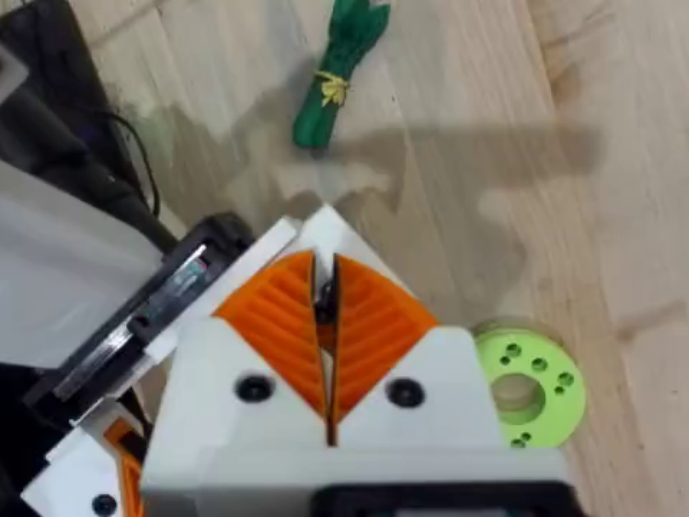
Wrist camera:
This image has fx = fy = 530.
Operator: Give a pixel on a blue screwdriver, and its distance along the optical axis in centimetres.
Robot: I don't see a blue screwdriver.
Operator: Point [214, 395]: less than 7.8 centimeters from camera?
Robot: No.
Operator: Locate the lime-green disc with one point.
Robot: [526, 387]
